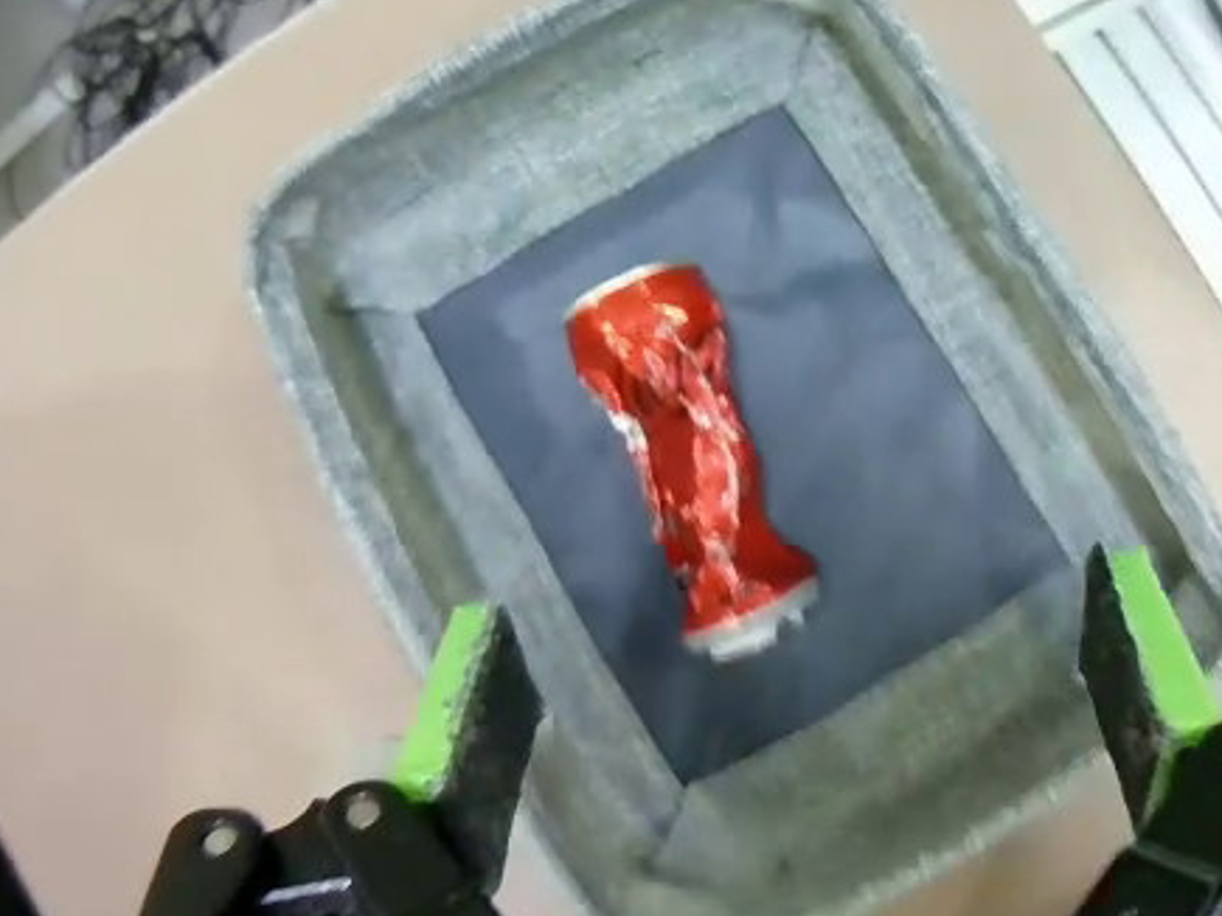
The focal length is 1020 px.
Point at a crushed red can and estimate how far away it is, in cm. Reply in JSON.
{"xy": [647, 335], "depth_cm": 31.8}
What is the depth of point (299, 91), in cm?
39.9
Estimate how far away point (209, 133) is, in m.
0.398
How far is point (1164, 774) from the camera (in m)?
0.096
